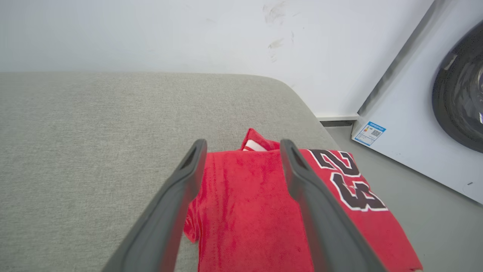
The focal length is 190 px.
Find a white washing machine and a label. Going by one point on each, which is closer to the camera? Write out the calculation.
White washing machine: pixel (408, 124), depth ≈ 66.6 cm
Label: pixel (370, 133), depth ≈ 76.9 cm
Compare the depths: 66.6 < 76.9
Closer: white washing machine
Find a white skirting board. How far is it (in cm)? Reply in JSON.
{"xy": [336, 117], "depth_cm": 83.0}
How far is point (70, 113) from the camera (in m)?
0.250
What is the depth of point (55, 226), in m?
0.154
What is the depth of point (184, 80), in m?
0.377
